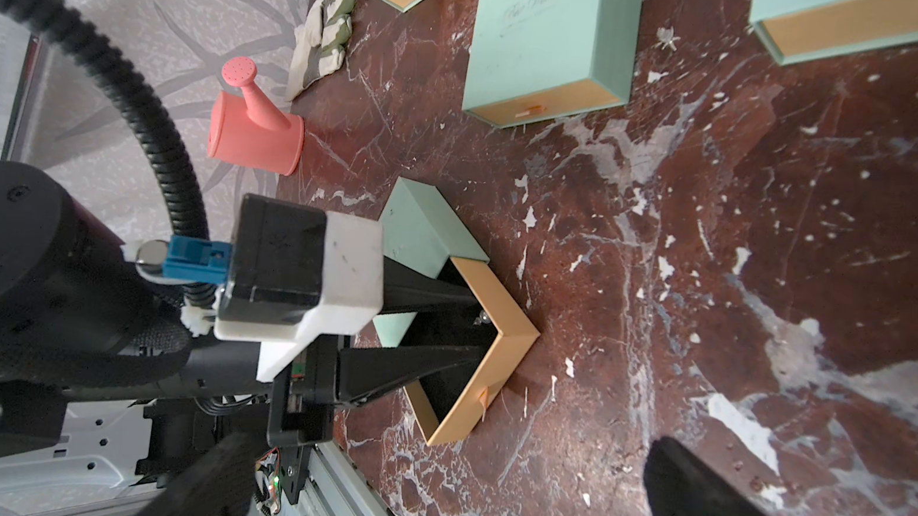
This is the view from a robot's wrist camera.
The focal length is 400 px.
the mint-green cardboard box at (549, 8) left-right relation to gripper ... right
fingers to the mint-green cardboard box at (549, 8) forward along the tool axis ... 7 inches
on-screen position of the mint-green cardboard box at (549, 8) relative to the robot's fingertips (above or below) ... above
